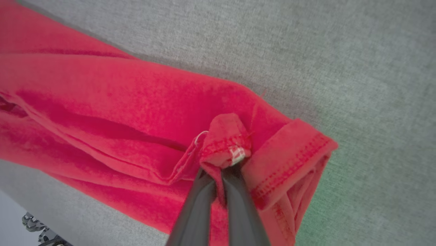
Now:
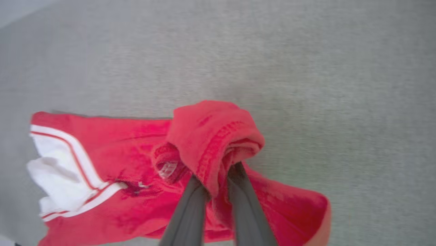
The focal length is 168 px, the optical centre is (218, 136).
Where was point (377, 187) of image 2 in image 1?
out of view
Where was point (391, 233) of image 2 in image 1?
out of view
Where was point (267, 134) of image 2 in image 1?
[355, 118]
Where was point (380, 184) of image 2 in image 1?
out of view
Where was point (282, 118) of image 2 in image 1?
[389, 100]
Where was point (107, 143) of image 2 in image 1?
[84, 47]
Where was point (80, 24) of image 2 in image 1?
out of view
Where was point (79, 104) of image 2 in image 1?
out of view
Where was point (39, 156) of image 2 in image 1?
out of view
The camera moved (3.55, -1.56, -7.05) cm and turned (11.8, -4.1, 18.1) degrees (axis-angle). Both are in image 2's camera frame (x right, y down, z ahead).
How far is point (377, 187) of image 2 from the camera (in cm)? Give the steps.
In image 1: out of view, so can't triangulate
Estimated depth ≈ 14.0 cm
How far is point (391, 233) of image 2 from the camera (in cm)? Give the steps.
In image 1: out of view, so can't triangulate
Estimated depth ≈ 13.6 cm
